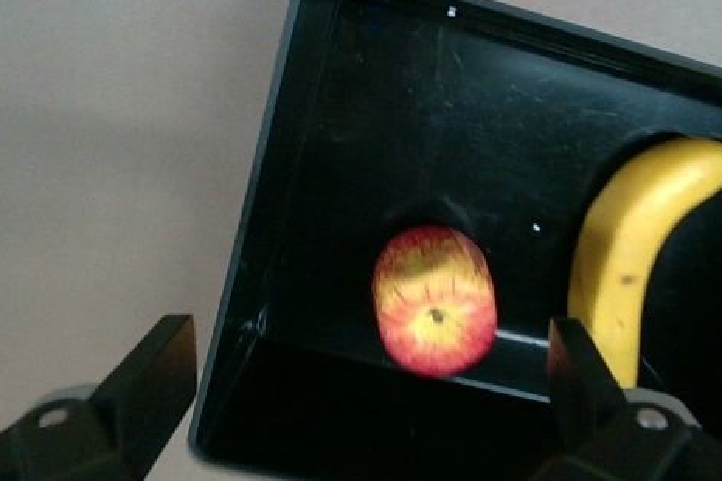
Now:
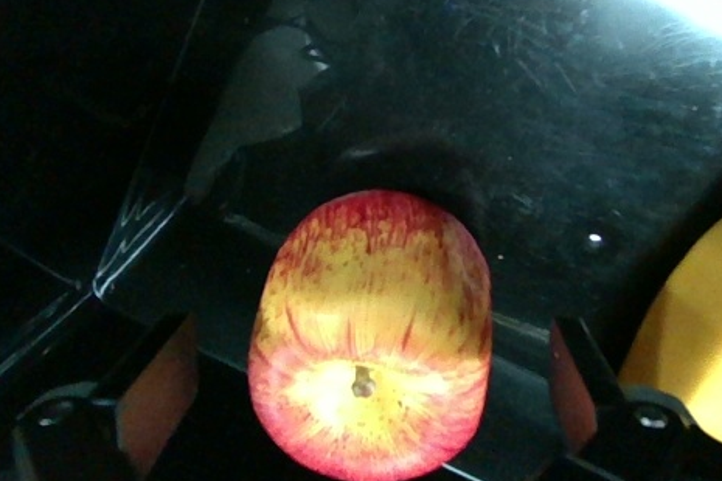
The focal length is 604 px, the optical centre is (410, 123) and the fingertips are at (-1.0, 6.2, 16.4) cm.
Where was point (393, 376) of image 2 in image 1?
[450, 309]
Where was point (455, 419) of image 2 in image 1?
[485, 324]
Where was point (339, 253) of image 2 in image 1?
[409, 259]
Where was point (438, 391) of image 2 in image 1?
[474, 311]
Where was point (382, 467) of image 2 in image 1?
[456, 359]
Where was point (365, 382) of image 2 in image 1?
[438, 316]
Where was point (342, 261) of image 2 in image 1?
[412, 262]
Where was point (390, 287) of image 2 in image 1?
[440, 266]
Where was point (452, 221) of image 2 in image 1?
[459, 233]
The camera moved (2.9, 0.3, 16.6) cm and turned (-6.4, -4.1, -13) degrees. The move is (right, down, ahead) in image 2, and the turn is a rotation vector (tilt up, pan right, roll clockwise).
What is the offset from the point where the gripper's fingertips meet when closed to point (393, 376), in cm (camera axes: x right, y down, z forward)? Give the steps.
Same point in image 1: (450, 309)
Lens distortion: small
With the camera's turn undone = (450, 309) rotated by (6.4, 4.1, 13) degrees = (457, 247)
Disparity in y = 247 - 376 = -129 px
Pixels from centre = 247 - 123 = 124 px
Depth = (focal length × move down - pixels from centre × move ahead) / disparity = (604 × 0.3 - 124 × 16.6) / (-129) = (181.2 - 2058.4) / (-129) = -1877.2 / (-129) = 14.6 cm
Right of the camera = (x - centre x) × depth / focal length = (393 - 410) × 14.6 / 604 = -0.4 cm
Down from the camera = (y - centre y) × depth / focal length = (376 - 123) × 14.6 / 604 = 6.1 cm
From the fingertips = (right, down, depth) - fingertips = (-0.4, 6.1, 14.6) - (-1.0, 6.2, 16.4) = (0.6, -0.1, -1.8) cm
If I closed now, would that point be between the fingertips? yes
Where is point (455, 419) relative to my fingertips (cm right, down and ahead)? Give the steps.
Same point in image 1: (485, 324)
Lens distortion: small
With the camera's turn undone = (485, 324) rotated by (6.4, 4.1, 13) degrees = (487, 269)
Disparity in y = 269 - 419 = -150 px
Pixels from centre = 269 - 123 = 146 px
Depth = (focal length × move down - pixels from centre × move ahead) / disparity = (604 × 0.3 - 146 × 16.6) / (-150) = (181.2 - 2423.6) / (-150) = -2242.4 / (-150) = 14.9 cm
Right of the camera = (x - centre x) × depth / focal length = (455 - 410) × 14.9 / 604 = 1.1 cm
Down from the camera = (y - centre y) × depth / focal length = (419 - 123) × 14.9 / 604 = 7.3 cm
From the fingertips = (right, down, depth) - fingertips = (1.1, 7.3, 14.9) - (-1.0, 6.2, 16.4) = (2.1, 1.1, -1.5) cm
If I closed now, would that point be between the fingertips? maybe
